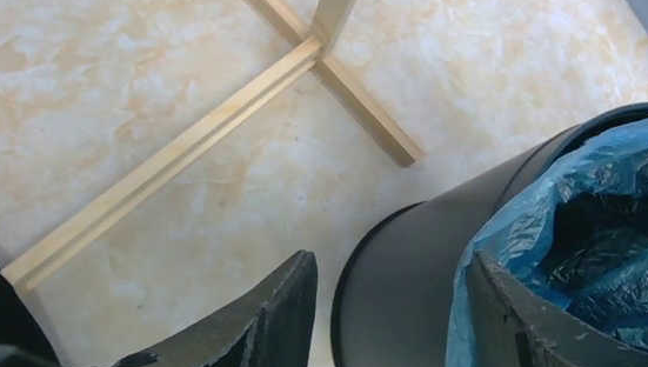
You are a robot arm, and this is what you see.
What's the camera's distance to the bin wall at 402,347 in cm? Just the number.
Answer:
30.5
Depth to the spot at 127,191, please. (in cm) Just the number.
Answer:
38.8
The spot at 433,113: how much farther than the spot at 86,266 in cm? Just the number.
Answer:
9.5
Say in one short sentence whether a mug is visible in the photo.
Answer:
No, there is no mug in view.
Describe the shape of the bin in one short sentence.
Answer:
The bin is round and roughly cylindrical.
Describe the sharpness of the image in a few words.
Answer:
Slightly soft, but mostly clear.
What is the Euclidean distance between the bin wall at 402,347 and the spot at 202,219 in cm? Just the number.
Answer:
20.7
